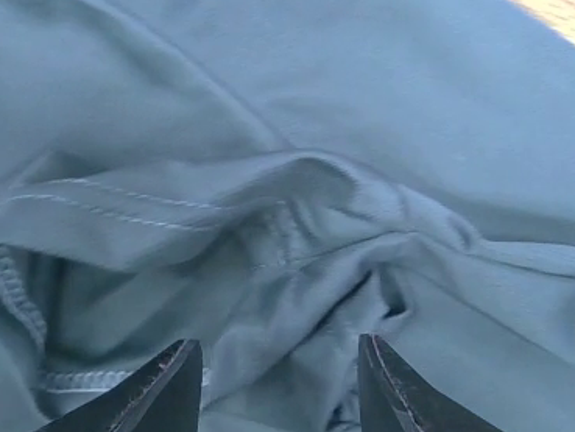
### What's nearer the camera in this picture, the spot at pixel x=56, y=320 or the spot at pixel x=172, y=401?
spot at pixel x=172, y=401

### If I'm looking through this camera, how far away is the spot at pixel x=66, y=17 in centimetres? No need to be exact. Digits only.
21

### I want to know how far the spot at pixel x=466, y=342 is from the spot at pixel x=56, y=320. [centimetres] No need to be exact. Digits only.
14

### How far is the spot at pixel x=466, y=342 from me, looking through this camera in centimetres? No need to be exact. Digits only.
20

